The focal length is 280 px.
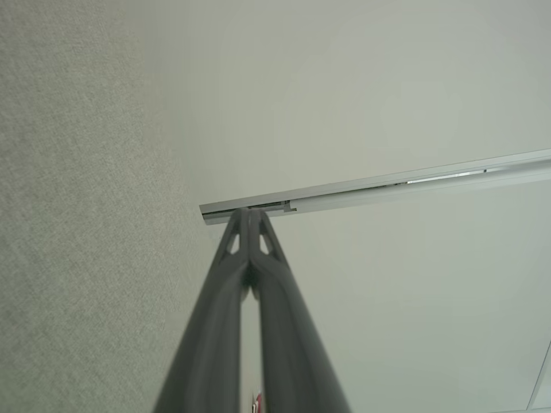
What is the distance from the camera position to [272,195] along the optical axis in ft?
2.44

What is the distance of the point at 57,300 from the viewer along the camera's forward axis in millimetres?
156

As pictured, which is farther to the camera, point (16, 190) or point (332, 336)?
point (332, 336)

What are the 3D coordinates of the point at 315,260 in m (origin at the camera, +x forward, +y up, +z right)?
(0.834, -0.156, 0.117)

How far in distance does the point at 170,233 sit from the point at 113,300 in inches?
4.50

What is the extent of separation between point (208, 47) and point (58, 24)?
44.6 centimetres

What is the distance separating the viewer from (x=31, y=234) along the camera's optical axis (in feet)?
0.48

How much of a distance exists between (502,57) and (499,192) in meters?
0.31

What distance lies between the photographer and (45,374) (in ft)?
0.47

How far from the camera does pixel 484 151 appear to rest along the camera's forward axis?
0.67 meters

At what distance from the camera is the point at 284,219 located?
0.78 m

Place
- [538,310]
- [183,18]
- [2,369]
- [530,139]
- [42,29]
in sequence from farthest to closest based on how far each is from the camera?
[538,310] > [530,139] > [183,18] > [42,29] > [2,369]

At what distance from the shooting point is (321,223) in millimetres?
781

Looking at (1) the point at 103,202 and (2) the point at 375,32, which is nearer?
(1) the point at 103,202

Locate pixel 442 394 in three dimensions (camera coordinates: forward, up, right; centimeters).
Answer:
(102.5, -67.1, 59.5)

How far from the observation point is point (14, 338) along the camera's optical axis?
0.13 metres

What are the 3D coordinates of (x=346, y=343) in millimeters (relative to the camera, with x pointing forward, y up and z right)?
(973, -460, 240)

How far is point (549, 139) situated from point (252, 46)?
70.5 centimetres

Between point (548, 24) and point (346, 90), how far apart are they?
1.345 feet

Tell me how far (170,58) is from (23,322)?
60.9cm

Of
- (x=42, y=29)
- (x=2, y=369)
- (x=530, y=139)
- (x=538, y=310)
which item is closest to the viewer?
(x=2, y=369)

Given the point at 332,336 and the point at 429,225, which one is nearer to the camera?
the point at 429,225

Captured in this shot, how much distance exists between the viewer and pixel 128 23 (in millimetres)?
303
